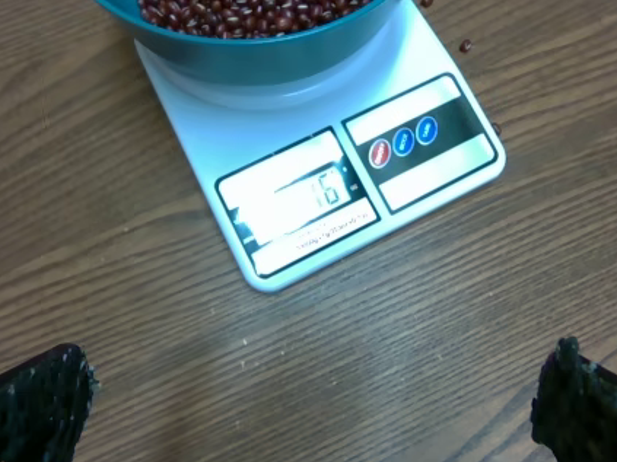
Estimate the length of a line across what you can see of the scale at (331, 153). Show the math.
Real span ≈ 15.0 cm
Edge pixels: (195, 172), (443, 49)
Apparent span = √((443 - 195)² + (172 - 49)²) = 277 px
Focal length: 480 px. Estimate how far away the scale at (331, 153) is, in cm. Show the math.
Depth = focal length × real span / apparent span = 480 × 15.0 / 277 = 26.0 cm
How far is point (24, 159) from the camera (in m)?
0.264
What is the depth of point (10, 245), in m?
0.250
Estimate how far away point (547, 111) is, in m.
0.277
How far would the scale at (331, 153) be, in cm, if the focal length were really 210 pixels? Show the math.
Depth = focal length × real span / apparent span = 210 × 15.0 / 277 = 11.4 cm
